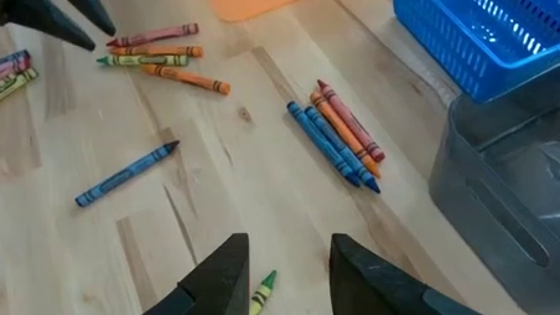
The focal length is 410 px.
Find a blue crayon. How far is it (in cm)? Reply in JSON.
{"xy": [160, 153], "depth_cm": 32.3}
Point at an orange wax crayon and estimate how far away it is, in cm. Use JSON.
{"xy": [317, 98], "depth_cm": 33.1}
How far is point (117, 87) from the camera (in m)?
0.370
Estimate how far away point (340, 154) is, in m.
0.303
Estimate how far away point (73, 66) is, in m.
0.390
